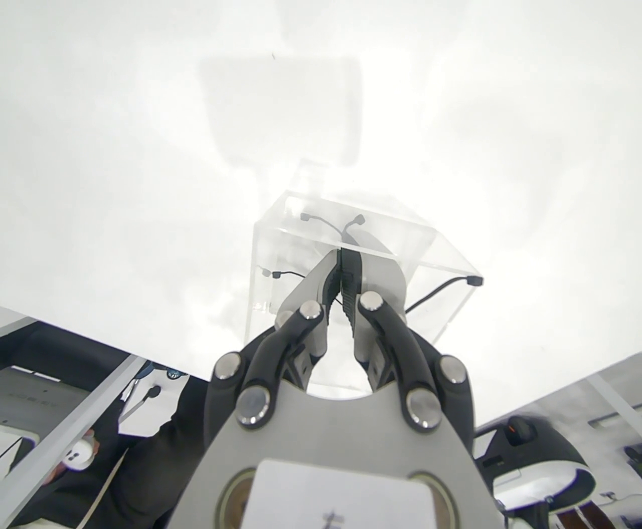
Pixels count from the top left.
> I'd like the distance from the camera to the spot at pixel (x=457, y=343). Give it in cm. Number only.
17.5
> Judging from the image, how far is the spot at pixel (x=130, y=78) from the spot at pixel (x=138, y=304) (cm)? Number only.
13.5
> distance from camera to the spot at pixel (x=128, y=187) (cm)? Number only.
11.5
> What's farther from the viewpoint: the spot at pixel (x=535, y=184) or the spot at pixel (x=130, y=78)?
spot at pixel (x=535, y=184)
